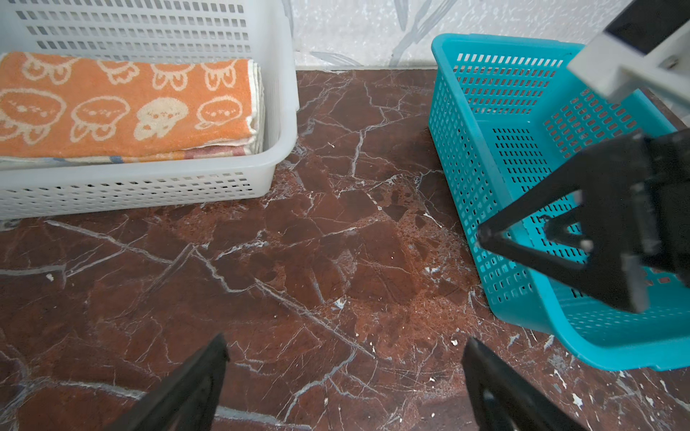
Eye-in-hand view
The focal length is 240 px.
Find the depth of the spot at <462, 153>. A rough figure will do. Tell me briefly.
Depth: 0.28 m.
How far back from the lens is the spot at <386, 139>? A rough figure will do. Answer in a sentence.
It's roughly 0.36 m from the lens.
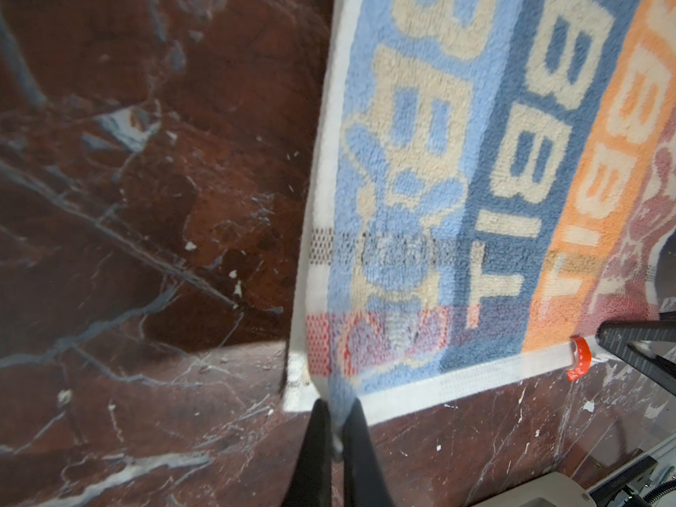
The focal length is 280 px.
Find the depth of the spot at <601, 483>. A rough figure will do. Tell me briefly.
Depth: 0.36 m.
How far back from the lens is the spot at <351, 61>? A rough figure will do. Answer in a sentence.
It's roughly 0.08 m from the lens.
